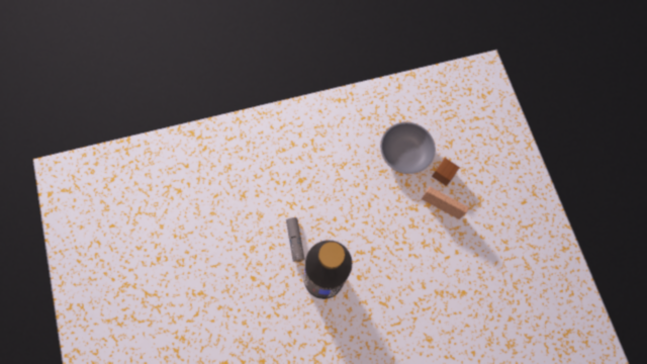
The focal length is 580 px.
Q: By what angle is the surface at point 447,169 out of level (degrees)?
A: About 0°.
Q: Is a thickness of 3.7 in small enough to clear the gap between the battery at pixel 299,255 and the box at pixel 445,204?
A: Yes.
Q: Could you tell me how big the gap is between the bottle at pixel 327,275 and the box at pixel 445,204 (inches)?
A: About 6.6 in.
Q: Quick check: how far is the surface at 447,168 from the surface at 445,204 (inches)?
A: About 2.3 in.
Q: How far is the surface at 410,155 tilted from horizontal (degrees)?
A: About 0°.
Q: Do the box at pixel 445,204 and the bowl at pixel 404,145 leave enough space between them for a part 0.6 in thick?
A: Yes.
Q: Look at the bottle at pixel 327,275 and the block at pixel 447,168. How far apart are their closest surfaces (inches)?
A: About 8.1 in.
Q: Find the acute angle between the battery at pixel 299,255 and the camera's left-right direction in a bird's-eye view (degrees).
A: About 79°.
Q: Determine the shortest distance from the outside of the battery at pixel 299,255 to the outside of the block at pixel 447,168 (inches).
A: About 8.8 in.
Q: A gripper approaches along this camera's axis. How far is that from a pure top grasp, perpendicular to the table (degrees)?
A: About 18°.
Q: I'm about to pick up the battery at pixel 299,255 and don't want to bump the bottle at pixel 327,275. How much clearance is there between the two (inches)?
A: About 0.4 in.
